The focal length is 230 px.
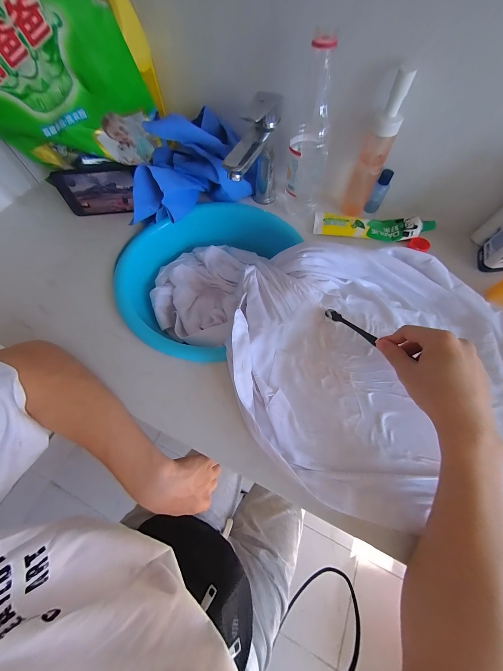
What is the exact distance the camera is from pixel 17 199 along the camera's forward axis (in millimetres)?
501

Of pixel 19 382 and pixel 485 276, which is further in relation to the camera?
pixel 485 276

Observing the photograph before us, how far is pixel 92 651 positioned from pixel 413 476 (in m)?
0.352

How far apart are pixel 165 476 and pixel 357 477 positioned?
22.6 cm

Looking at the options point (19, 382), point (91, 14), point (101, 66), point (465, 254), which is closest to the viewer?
point (19, 382)

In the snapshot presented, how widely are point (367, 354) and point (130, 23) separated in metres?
0.649

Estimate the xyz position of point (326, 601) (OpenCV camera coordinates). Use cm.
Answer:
(26.4, 93.4, 79.5)

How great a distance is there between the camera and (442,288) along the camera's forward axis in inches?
13.60

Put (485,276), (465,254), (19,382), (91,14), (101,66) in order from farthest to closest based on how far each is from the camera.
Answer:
1. (465,254)
2. (485,276)
3. (101,66)
4. (91,14)
5. (19,382)

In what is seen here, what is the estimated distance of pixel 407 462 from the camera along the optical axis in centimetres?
27.0

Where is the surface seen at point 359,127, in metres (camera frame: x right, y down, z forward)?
(0.177, -0.340, 0.370)

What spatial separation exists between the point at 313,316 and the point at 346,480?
0.218 meters

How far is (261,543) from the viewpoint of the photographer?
0.462 metres

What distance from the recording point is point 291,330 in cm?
34.1

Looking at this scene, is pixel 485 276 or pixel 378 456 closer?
pixel 378 456

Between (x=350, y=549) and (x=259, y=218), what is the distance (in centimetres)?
116.4

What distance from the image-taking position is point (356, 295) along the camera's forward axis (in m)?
0.367

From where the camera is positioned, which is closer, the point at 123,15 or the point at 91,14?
the point at 91,14

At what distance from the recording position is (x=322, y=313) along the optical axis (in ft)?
1.164

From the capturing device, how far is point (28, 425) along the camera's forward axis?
0.249 metres

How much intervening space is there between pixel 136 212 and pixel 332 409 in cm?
46.7

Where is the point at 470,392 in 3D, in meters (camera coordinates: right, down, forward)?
(0.201, 0.052, 0.207)

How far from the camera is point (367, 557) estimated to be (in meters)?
0.834
